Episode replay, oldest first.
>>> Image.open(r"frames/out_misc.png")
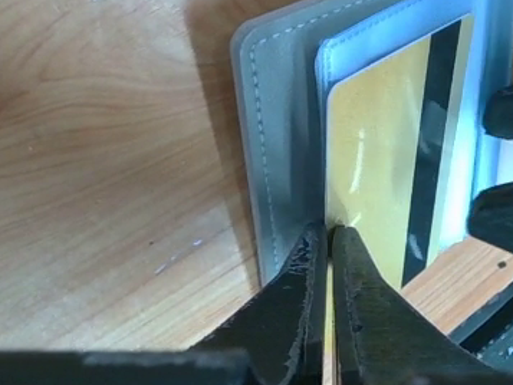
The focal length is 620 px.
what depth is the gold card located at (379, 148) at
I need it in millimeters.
149
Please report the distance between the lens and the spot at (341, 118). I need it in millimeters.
137
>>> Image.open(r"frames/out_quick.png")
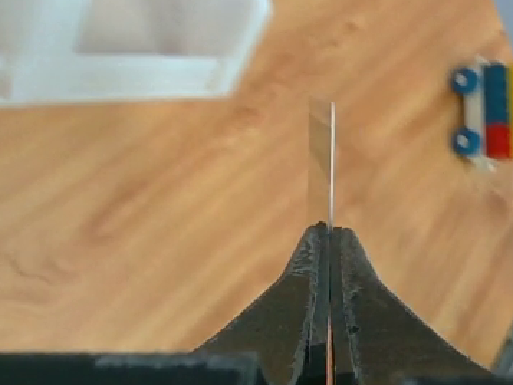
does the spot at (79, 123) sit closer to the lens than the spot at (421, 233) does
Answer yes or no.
Yes
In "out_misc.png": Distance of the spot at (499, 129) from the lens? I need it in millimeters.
170
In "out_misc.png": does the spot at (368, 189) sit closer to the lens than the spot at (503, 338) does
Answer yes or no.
Yes
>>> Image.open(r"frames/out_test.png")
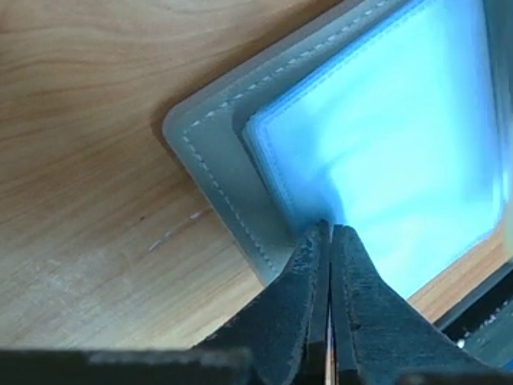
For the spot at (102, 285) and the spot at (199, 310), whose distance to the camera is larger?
spot at (199, 310)
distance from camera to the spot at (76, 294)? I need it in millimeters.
128
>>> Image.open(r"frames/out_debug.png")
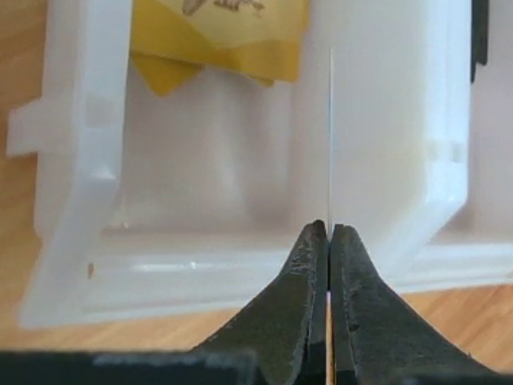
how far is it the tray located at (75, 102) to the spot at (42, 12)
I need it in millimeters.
87
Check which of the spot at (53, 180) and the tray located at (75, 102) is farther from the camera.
spot at (53, 180)
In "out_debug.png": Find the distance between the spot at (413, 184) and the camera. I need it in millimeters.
206
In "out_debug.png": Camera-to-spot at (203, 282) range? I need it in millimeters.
197
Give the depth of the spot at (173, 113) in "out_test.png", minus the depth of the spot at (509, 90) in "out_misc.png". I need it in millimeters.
-47
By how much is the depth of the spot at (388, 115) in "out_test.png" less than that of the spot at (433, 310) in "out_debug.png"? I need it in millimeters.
178
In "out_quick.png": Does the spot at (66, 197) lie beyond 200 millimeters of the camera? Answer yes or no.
Yes
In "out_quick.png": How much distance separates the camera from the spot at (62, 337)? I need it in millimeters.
346
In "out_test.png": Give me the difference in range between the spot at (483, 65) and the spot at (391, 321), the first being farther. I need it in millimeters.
52
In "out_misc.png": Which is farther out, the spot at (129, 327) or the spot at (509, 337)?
spot at (509, 337)
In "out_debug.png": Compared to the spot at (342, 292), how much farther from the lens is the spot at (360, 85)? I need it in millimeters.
129
